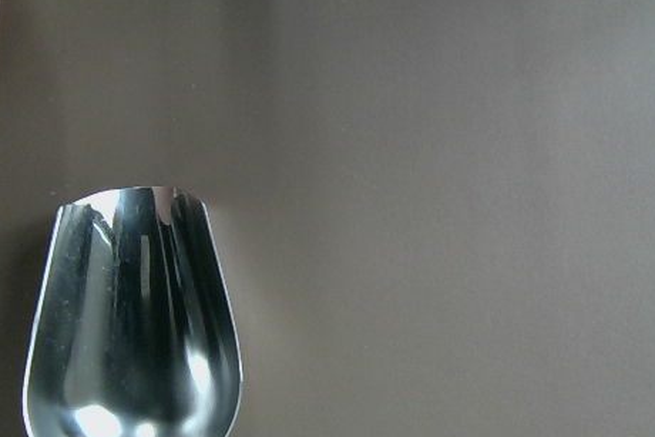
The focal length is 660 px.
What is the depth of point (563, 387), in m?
0.360
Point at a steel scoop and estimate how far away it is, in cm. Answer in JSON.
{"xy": [133, 363], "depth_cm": 31.7}
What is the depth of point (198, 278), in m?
0.322
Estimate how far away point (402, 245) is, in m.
0.353
